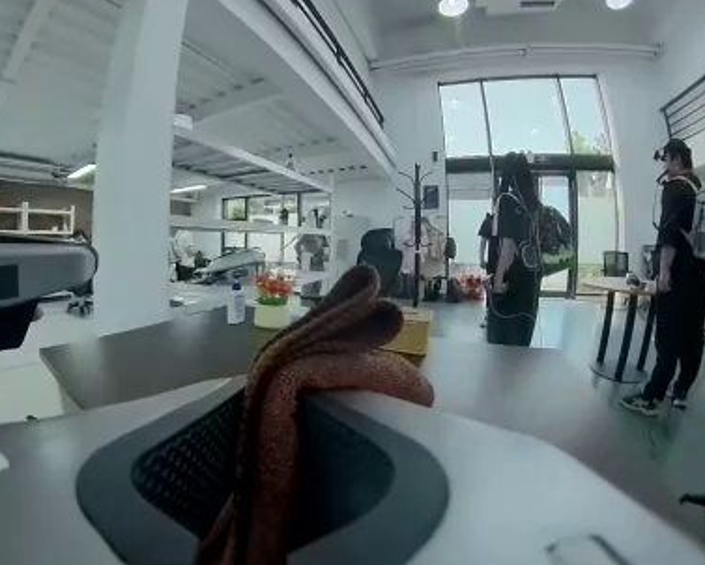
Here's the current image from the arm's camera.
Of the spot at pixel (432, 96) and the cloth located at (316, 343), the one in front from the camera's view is the cloth located at (316, 343).
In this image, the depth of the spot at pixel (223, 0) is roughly 0.95 meters.
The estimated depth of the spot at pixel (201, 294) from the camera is 1.35 meters.
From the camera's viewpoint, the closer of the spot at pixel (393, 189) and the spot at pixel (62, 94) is the spot at pixel (62, 94).
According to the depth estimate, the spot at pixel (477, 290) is 5.21 meters from the camera.
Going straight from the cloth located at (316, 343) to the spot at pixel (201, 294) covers 1.47 meters.
